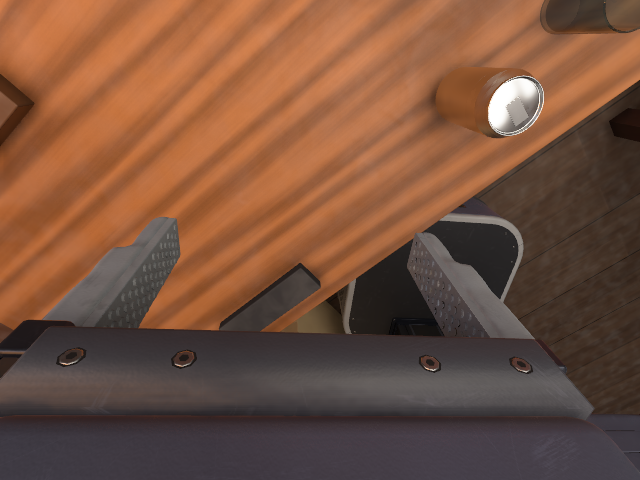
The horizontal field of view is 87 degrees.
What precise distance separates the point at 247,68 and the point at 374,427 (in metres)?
0.427

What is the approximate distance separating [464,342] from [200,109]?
0.427 meters

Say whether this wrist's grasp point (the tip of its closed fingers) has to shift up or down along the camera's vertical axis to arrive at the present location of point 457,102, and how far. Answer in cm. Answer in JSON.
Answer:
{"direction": "up", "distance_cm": 14.9}

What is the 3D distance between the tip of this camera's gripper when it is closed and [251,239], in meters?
0.355

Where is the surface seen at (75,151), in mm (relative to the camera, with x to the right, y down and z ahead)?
(-311, -113, 431)

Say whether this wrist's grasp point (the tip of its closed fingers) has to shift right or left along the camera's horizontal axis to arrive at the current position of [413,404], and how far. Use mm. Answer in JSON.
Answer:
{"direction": "right", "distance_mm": 27}

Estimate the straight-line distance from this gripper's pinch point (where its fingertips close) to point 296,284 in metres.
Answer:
0.371

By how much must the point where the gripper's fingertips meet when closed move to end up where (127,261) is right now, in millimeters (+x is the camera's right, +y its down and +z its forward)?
(-56, 6, -47)

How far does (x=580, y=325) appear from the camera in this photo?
1.435 metres

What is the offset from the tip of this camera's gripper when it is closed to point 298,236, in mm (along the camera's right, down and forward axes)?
(-22, -7, 346)

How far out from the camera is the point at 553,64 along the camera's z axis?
42.2 cm

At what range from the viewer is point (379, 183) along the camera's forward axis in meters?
0.479

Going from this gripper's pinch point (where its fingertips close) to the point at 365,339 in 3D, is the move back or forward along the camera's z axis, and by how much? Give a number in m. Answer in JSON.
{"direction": "back", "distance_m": 0.087}

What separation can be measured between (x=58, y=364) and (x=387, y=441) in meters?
0.061

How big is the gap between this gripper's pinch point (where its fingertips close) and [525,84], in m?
0.286

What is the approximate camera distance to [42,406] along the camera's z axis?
0.056 metres

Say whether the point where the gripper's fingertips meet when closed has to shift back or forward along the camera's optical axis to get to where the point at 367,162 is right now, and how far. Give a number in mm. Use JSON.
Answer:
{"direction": "forward", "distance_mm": 300}

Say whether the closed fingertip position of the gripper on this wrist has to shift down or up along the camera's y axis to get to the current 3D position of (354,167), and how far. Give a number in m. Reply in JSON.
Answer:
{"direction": "up", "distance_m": 0.101}

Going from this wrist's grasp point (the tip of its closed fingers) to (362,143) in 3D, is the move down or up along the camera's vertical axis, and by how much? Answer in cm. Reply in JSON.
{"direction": "up", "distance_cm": 13.0}

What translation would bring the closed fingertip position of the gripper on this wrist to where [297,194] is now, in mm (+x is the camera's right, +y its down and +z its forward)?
(-22, -66, 315)
